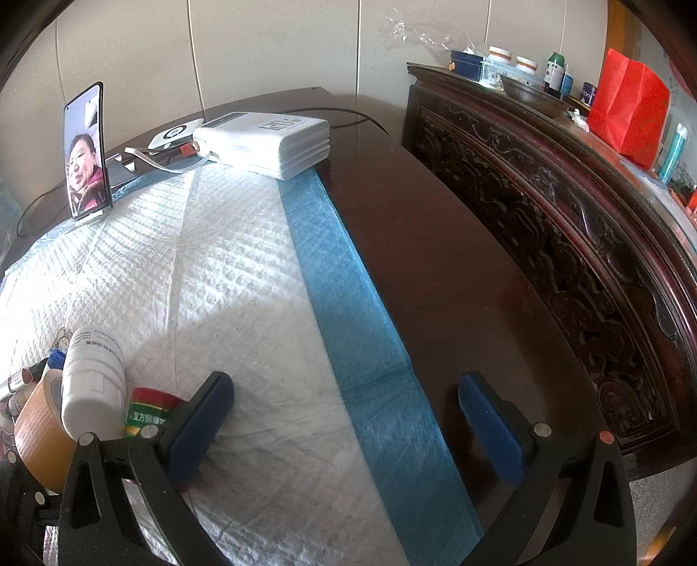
Operator: In terms of depth, which comes first from the camera: the spot at pixel x=497, y=101 or the blue strip at x=349, y=331?
Robot: blue strip at x=349, y=331
Operator: distance camera the white box at x=266, y=144
(Unit: centimetres) Leave out the unit.
Robot: 17.3
Operator: Length of the straight line joining the white box at x=266, y=144 and the spot at pixel x=391, y=274, in centimetres? Leave out the unit.
Robot: 13.6
Operator: Tell me how far into the scene the carved wooden sideboard at x=566, y=227 sits, measured from the camera. (Unit: centimetres) Leave out the unit.
Robot: 28.3
Operator: Distance from camera to the spot at pixel x=391, y=274: does it exceed 30 centimetres? (Y/N)
Robot: N
Operator: Distance, the blue strip at x=349, y=331 to the carved wooden sideboard at x=566, y=227, in centimetres? Leave out the unit.
Robot: 37.3
Operator: What's the distance to the spot at pixel x=243, y=311 from the camera position, in centimetres? Leave out the unit.
Robot: 13.0
